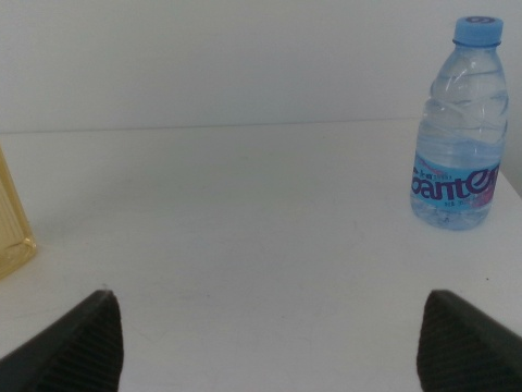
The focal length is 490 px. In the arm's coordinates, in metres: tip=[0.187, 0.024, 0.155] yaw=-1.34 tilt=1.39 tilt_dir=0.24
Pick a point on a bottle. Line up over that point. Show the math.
Bottle: at (463, 125)
Going straight down, the gripper lands: below the picture
Offset right in the picture ~ 0.152 m
Offset up in the picture ~ 0.254 m
Picture right, in the arm's axes = (cos(yaw), sin(yaw)) = (cos(-1.34), sin(-1.34)) = (0.229, -0.973)
Picture up, in the arm's axes = (-sin(yaw), cos(yaw)) = (0.973, 0.229)
Move = offset right * picture right + offset up * picture up = 0.152 * (0.229, -0.973) + 0.254 * (0.973, 0.229) = (0.282, -0.090) m
Goal = tip + move = (0.187, 0.024) + (0.282, -0.090) = (0.469, -0.066) m
Length of the move = sqrt(0.282**2 + (-0.090)**2) = 0.296 m
Lined up before the move (within 0.02 m)? 0.296 >= 0.02, so no
